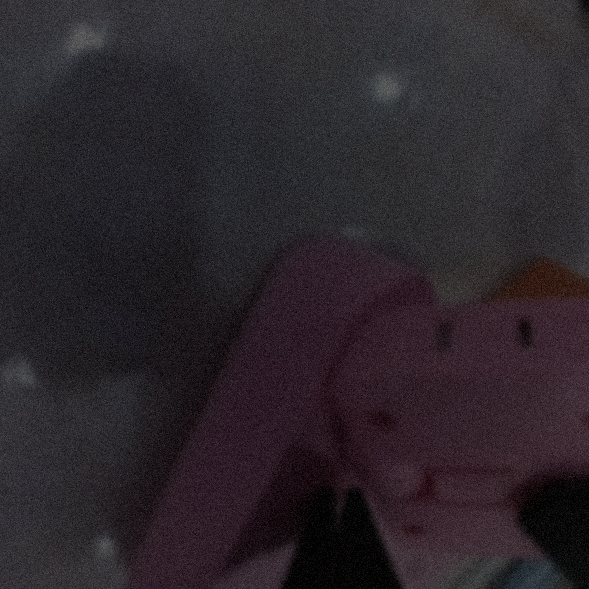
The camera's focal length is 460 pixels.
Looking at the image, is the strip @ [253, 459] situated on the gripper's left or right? Left
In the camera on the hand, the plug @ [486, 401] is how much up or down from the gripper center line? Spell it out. Four centimetres up
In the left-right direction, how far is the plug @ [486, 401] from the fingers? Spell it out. Two centimetres right
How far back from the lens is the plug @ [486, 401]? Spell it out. Seven centimetres
